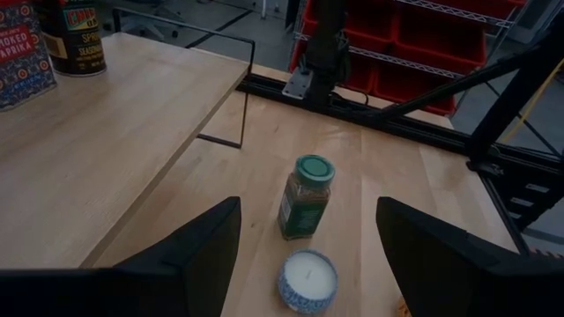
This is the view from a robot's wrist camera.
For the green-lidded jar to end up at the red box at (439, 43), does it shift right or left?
right
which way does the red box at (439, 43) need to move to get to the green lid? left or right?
left
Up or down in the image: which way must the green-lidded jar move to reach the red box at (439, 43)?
up
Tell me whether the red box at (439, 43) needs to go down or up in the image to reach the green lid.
down
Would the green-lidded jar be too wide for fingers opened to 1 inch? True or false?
true
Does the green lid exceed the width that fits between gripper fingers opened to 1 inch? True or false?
true
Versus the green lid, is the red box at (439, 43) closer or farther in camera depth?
farther
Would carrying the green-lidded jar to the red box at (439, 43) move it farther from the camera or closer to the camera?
farther
